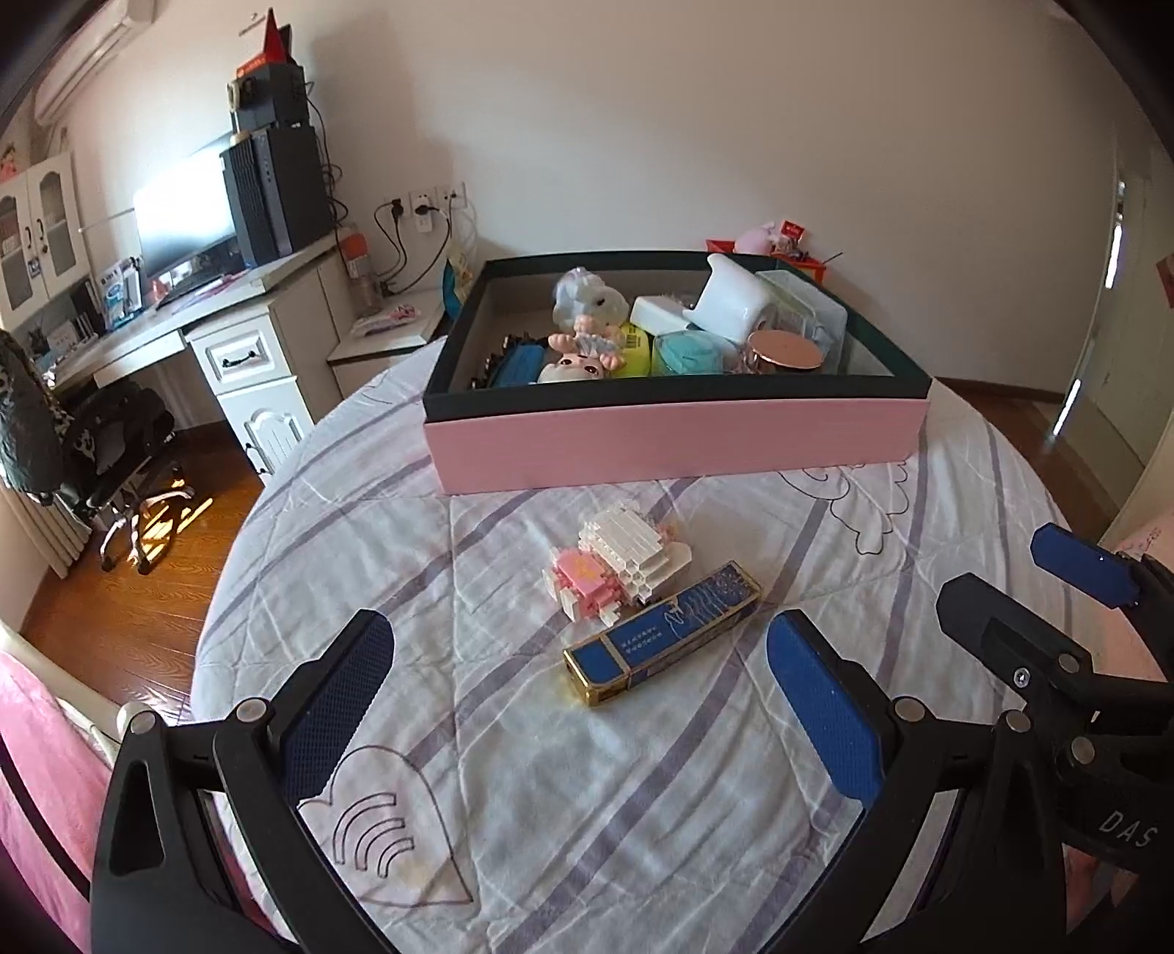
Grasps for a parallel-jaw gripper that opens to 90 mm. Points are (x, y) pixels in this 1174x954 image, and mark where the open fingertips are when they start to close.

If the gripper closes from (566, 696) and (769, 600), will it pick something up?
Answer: Yes

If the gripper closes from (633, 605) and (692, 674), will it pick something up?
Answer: No

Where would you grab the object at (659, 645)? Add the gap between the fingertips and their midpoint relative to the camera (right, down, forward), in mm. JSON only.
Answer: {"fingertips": [[557, 677], [766, 598]], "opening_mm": 90, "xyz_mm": [36, 58, 161]}

